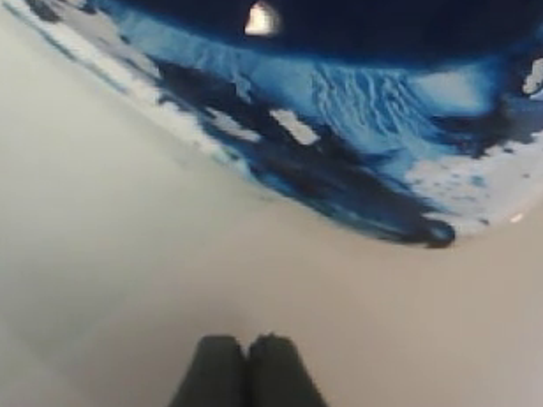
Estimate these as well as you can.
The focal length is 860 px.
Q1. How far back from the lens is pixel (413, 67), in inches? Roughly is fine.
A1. Roughly 7 inches

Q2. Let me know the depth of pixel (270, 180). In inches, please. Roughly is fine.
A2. Roughly 5 inches

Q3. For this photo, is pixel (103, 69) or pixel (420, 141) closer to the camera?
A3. Pixel (103, 69)

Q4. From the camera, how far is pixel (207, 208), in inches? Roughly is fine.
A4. Roughly 6 inches

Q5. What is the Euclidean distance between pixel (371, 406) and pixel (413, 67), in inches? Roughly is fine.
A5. Roughly 3 inches

